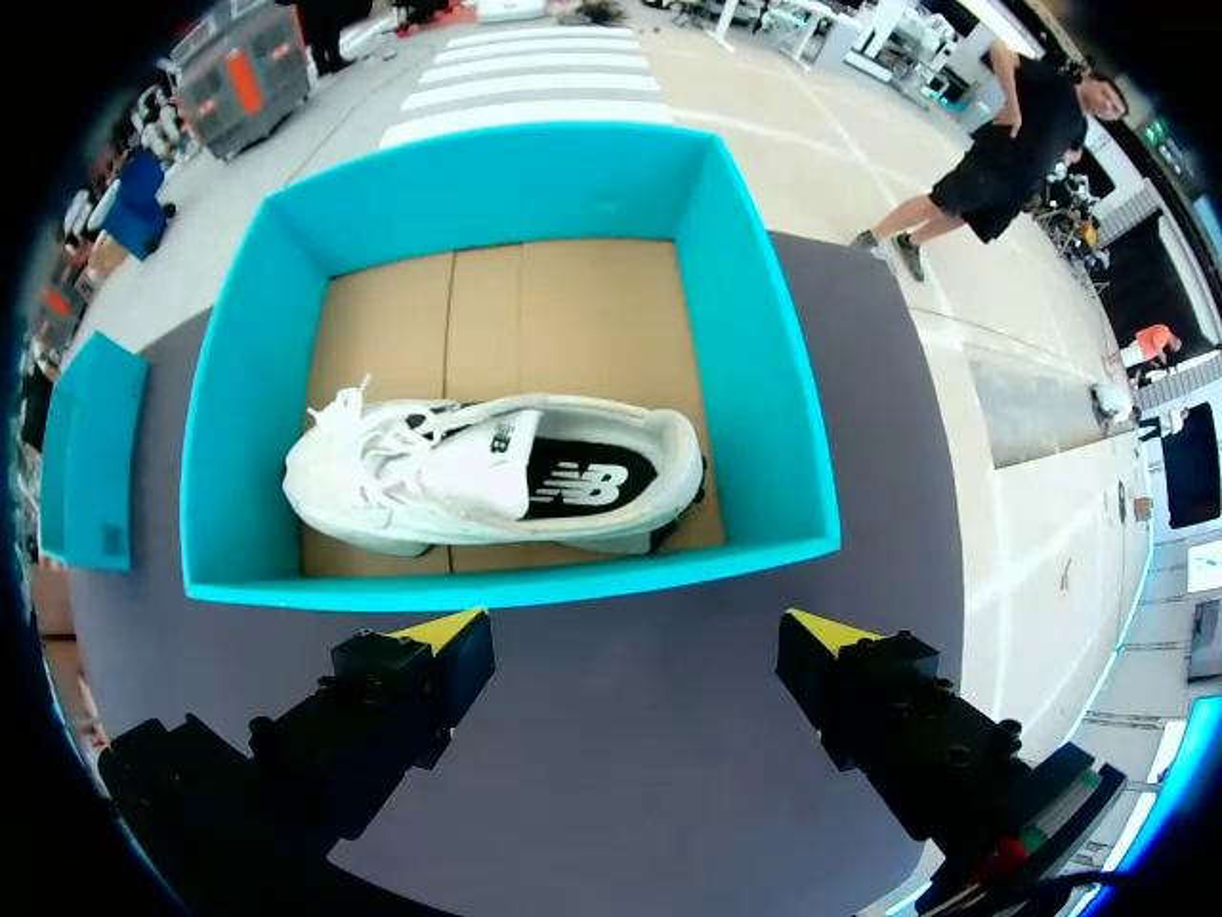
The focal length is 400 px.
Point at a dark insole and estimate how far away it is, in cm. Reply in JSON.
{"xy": [579, 478], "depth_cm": 25.3}
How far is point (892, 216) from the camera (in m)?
1.254
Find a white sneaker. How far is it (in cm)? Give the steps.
Location: (401, 478)
Opposite edges: (487, 544), (501, 399)
Apparent size = √((501 - 487)² + (544 - 399)²) = 146 px
Actual size ≈ 7.3 cm
Distance from the camera = focal length × actual size / apparent size = 400 × 7.3 / 146 = 20.0 cm
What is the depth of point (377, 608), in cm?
13.6
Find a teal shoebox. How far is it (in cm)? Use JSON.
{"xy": [634, 180], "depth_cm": 26.2}
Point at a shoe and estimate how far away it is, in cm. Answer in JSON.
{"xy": [909, 253], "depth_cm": 147.4}
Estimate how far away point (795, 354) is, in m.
0.191
